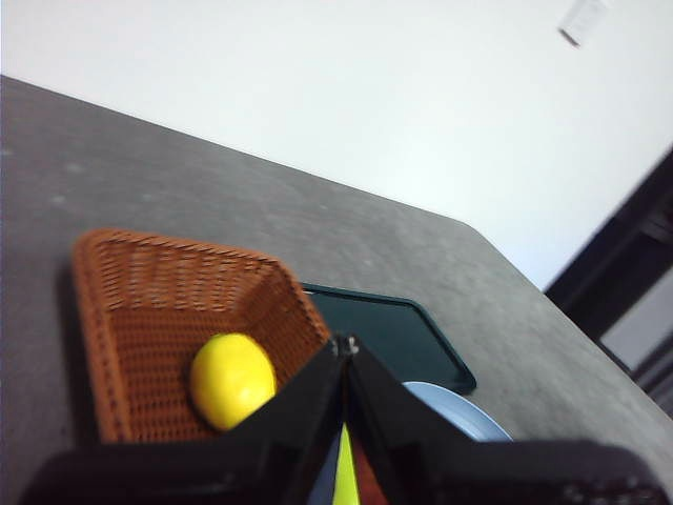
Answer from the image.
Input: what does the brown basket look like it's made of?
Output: woven plastic or wicker
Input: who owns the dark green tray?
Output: i can't tell who owns it from the photo.
Input: Could you estimate how far the yellow lemon at (231, 378) is from the camera in cm? Answer in JSON.
Output: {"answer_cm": 32.2}
Input: Camera distance of the surface at (426, 181) in cm? Answer in JSON.
Output: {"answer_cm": 108.1}
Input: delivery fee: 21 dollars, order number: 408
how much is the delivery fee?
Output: the delivery fee is 21 dollars.
Input: Using depth, how far is the surface at (45, 213) from the surface at (426, 181) in cm? Answer in JSON.
Output: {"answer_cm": 79.5}
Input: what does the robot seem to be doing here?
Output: picking or placing tabletop items
Input: how far away is the yellow lemon at (231, 378) from the surface at (570, 62)
Use cm. Answer in JSON.
Output: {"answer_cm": 101.6}
